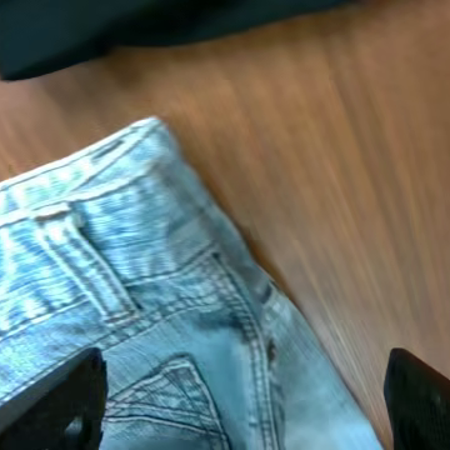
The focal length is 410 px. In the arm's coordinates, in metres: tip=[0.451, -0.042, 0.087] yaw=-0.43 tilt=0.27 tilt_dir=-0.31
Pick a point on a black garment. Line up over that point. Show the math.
Black garment: pixel (44, 35)
Going straight down, the gripper lands at: (205, 259)
Error right in the picture ≈ -0.039 m
Error up in the picture ≈ 0.071 m
Picture right, in the arm's axes = (cos(yaw), sin(yaw)) = (cos(-0.43), sin(-0.43)) = (0.909, -0.417)
Picture up, in the arm's axes = (-sin(yaw), cos(yaw)) = (0.417, 0.909)
Move = error right · picture right + error up · picture up = -0.039 · (0.909, -0.417) + 0.071 · (0.417, 0.909) = (-0.006, 0.081) m
New position = tip + move = (0.451, -0.042) + (-0.006, 0.081) = (0.445, 0.039) m
Length of the move = √((-0.006)² + 0.081²) = 0.081 m
Lined up already (within 0.02 m)? 0.081 ≥ 0.02, so no
